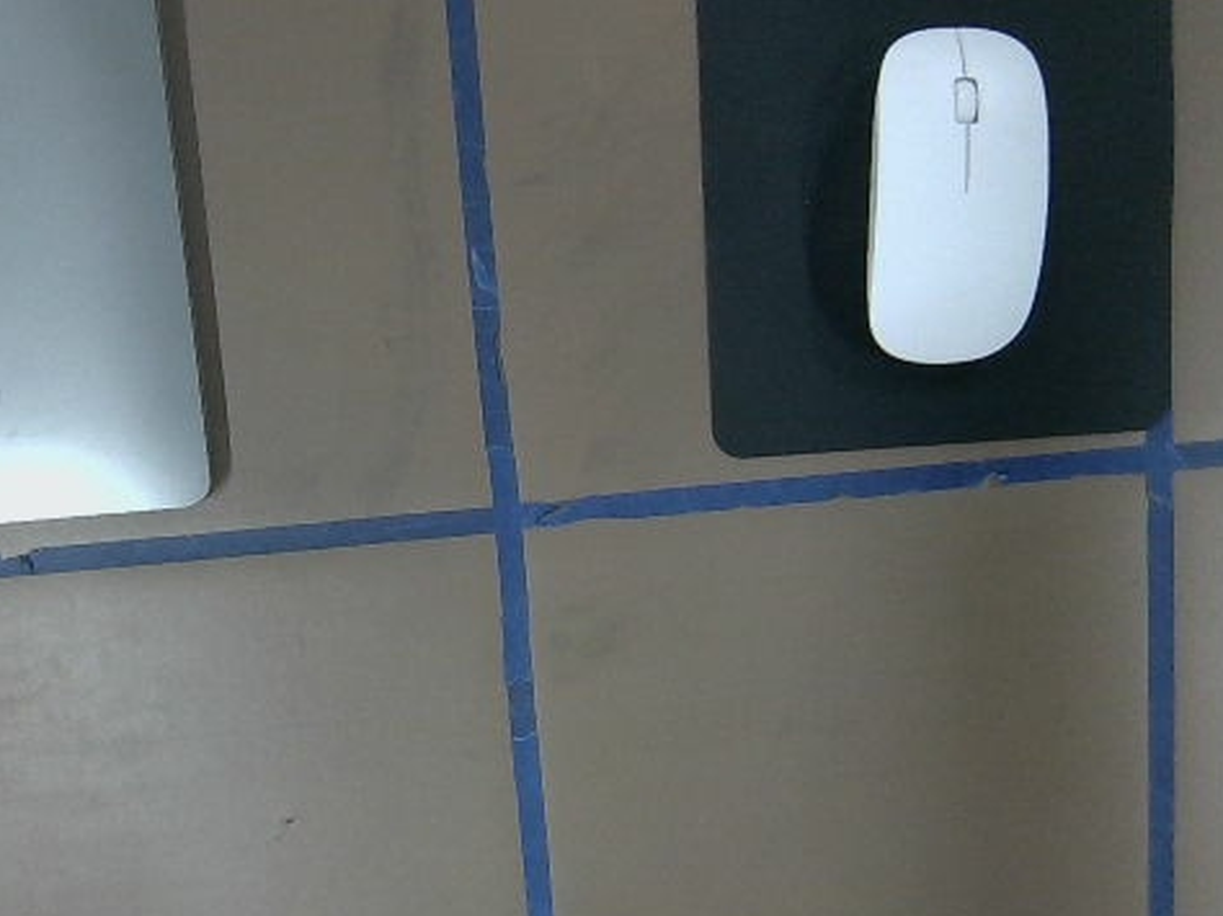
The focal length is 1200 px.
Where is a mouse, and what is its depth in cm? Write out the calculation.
Location: (961, 114)
Edges: (953, 361), (965, 26)
Size in the image = sqrt((965 - 953)^2 + (361 - 26)^2) = 335 px
Real size: about 11.1 cm
Distance from the camera = focal length * real size / size in the image = 1200 * 11.1 / 335 = 39.8 cm
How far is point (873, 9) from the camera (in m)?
0.415
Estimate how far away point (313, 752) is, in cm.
45.9
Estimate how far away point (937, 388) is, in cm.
43.3
